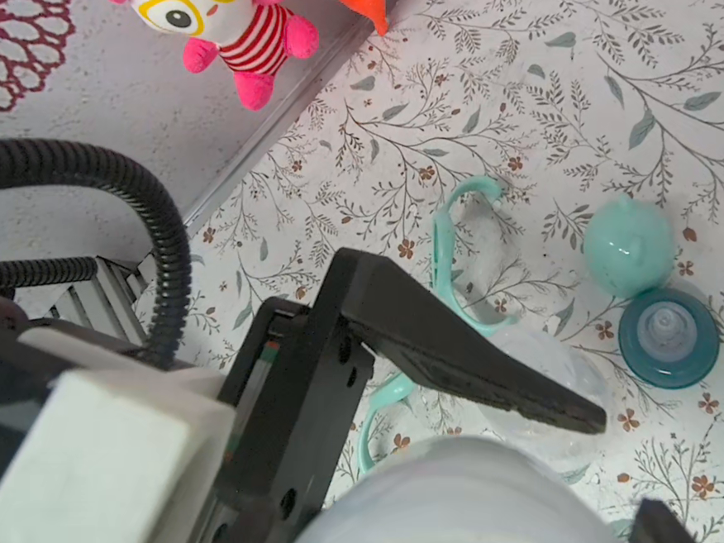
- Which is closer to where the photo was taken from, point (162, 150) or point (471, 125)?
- point (471, 125)
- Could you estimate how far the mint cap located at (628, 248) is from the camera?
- approximately 37.1 centimetres
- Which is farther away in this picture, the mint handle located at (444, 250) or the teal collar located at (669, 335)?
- the mint handle
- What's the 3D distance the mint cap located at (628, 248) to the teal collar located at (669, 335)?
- approximately 6.3 centimetres
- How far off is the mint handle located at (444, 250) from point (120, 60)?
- approximately 41.7 centimetres
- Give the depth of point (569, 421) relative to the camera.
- approximately 16.0 centimetres
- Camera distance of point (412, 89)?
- approximately 59.0 centimetres
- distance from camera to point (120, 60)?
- approximately 62.5 centimetres
